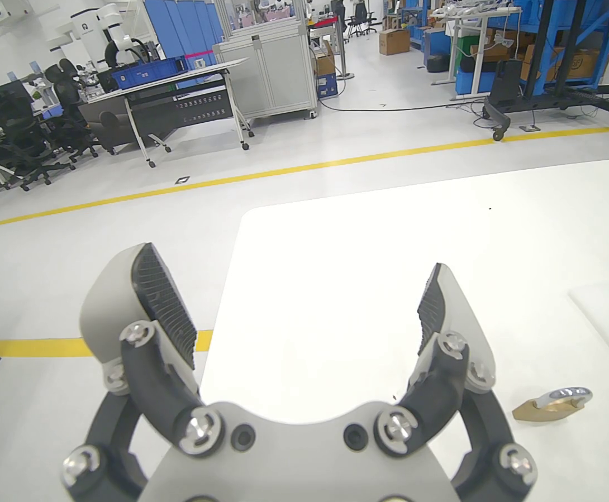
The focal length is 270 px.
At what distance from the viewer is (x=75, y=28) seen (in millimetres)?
3172

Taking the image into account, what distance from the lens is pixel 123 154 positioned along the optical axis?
11.057ft

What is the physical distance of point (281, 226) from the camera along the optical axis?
464 mm

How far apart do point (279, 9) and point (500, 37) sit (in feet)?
6.82

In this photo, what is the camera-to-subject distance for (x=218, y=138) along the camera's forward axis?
3081 mm

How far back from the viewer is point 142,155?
10.550 ft

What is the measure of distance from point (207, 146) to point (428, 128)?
2291 mm

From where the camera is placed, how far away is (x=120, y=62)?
3200 millimetres

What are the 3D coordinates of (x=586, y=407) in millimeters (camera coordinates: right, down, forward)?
(252, 140, 212)

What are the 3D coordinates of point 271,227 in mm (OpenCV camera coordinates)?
(-58, -41, 467)

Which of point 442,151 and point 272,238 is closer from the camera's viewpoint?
point 272,238

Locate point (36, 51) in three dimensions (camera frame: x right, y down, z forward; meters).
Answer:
(-4.446, -3.298, 4.003)

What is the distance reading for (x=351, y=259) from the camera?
1.262 feet

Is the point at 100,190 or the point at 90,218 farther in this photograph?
the point at 100,190

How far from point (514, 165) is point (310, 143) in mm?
1621

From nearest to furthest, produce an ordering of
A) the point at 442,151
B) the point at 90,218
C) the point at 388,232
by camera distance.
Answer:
1. the point at 388,232
2. the point at 442,151
3. the point at 90,218

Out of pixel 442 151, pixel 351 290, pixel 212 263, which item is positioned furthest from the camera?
pixel 442 151

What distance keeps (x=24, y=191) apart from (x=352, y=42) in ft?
20.83

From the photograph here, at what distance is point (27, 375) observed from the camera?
4.004 ft

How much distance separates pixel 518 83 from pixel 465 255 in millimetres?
2294

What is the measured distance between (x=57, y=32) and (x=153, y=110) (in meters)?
2.28

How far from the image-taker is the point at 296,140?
8.637ft

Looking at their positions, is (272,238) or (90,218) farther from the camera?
(90,218)
